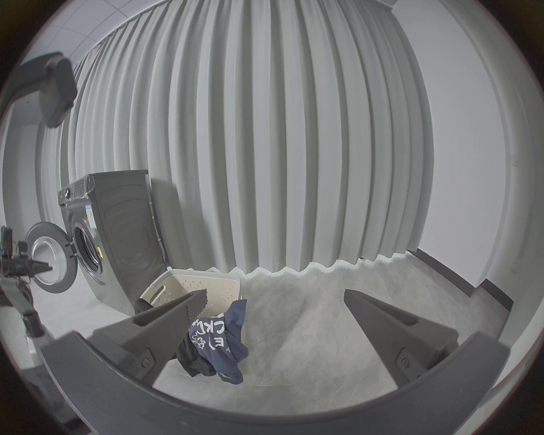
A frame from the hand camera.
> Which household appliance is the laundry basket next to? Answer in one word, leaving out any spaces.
Washer
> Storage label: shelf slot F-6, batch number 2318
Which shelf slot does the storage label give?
The label gives shelf slot F-6.
> What's the camera depth reading for the navy garment located at (223, 339) in cm? Just the number.
32.1
> Is the spot at pixel (232, 241) in excess of 200 cm from the lens? (yes/no)
no
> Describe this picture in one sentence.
A wide fisheye view from a robot gripper shows a dark front-loading washing machine with its round door open, a light-coloured laundry basket with clothes hanging over its edge, and a long pale pleated curtain behind them.
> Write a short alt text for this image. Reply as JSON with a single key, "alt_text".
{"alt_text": "Fisheye view past gripper jaws of a laundry basket and an open washing machine in front of a pale curtain"}
> The basket located at (193, 282) and the spot at pixel (192, 268): which one is nearer to the camera?
basket located at (193, 282)
